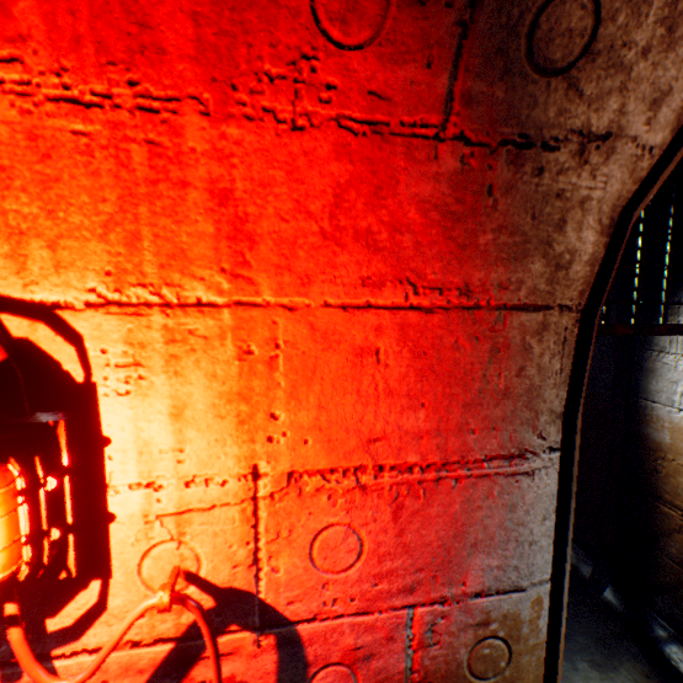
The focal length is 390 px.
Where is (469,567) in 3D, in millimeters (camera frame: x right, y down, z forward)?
(296, 519, 890)

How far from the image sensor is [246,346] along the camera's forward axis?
75 cm

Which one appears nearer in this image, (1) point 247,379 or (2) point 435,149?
(2) point 435,149

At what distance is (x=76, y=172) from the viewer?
25.1 inches

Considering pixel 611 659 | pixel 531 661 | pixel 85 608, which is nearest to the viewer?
pixel 85 608

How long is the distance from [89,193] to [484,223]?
686mm

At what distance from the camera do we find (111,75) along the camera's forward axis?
23.0 inches

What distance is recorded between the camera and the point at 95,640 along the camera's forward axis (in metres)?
0.78

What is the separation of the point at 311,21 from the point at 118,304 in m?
0.54

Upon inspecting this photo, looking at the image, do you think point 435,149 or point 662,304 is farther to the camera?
point 662,304

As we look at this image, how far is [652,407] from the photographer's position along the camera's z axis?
8.43 ft

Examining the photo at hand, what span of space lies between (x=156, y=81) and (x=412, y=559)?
100 cm

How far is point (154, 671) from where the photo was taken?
808 mm

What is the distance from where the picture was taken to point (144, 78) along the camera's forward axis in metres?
0.59

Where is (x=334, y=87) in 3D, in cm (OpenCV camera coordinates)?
(-1, -40, 62)

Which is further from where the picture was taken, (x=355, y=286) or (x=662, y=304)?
(x=662, y=304)

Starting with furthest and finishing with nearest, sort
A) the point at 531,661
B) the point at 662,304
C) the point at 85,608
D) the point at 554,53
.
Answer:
the point at 662,304 > the point at 531,661 > the point at 85,608 > the point at 554,53

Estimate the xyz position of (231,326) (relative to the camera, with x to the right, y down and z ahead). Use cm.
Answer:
(-20, -3, 74)

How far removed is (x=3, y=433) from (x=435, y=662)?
100cm

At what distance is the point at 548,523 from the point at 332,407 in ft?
2.00

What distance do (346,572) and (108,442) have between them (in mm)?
546

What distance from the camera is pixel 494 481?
2.87ft

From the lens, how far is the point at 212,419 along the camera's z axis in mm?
765
